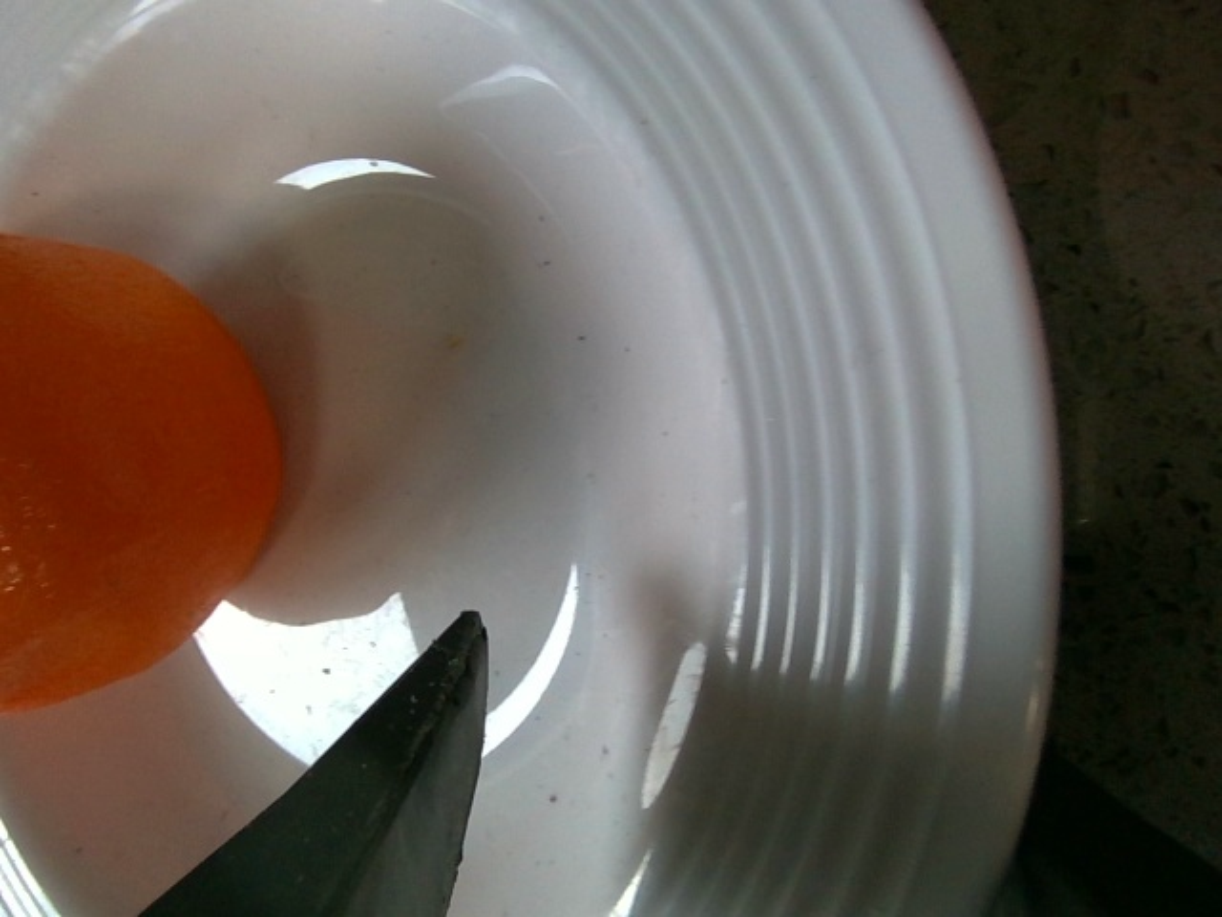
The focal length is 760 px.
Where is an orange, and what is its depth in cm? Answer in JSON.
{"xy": [138, 428], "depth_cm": 10.3}
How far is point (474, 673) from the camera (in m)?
0.09
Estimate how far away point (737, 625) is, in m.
0.09
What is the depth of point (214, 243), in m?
0.14
